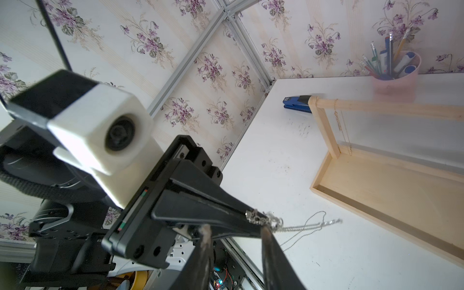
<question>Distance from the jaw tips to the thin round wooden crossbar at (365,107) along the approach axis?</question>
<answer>219 millimetres</answer>
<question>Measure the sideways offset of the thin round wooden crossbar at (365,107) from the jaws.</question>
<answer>right by 226 millimetres</answer>
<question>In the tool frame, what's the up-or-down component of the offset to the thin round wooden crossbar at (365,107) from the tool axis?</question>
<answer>up by 15 millimetres</answer>
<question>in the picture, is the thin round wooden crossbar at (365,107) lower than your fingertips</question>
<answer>no</answer>
